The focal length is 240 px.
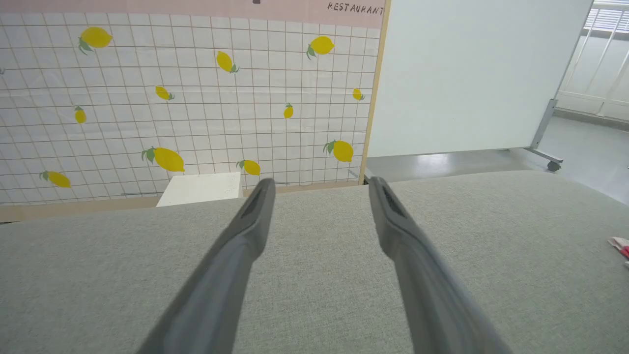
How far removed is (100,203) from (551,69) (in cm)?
205.2

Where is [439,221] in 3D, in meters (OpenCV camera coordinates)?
(0.164, 0.071, 0.308)

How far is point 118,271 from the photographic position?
0.726 feet

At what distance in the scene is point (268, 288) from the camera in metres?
0.21

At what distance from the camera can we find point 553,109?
125.1cm

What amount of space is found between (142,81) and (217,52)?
0.22m

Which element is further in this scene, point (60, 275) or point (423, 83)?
point (423, 83)

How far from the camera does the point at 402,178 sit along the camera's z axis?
110.6cm

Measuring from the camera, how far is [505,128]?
4.147 feet

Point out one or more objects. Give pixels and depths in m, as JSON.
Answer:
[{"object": "white panel", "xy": [467, 73], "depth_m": 1.060}, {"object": "tiled wall sheet", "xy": [172, 98], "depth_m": 0.676}, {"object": "white block", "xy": [201, 189], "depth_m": 0.733}]

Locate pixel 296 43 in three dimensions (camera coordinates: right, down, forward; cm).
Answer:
(-4.8, -35.7, 68.5)

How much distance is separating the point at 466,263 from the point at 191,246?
0.29 m

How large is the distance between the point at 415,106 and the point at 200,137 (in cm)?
90.4

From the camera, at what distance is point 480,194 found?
0.38 m

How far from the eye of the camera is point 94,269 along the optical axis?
0.22 meters

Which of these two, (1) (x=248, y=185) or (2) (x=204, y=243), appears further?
(1) (x=248, y=185)

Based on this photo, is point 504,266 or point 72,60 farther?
point 72,60

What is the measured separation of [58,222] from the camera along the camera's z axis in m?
0.29
